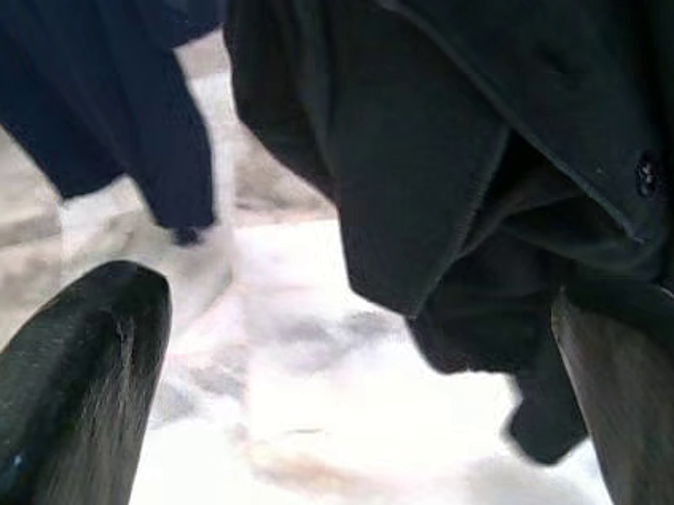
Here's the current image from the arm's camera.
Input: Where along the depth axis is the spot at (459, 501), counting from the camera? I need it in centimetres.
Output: 75.9 centimetres.
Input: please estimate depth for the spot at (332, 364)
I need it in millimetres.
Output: 888 millimetres.
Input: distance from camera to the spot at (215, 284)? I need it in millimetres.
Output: 1004 millimetres.
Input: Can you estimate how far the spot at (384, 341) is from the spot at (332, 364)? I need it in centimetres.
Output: 7.9 centimetres.
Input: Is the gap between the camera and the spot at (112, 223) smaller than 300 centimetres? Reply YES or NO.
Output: YES.
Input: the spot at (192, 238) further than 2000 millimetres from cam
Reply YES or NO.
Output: NO.
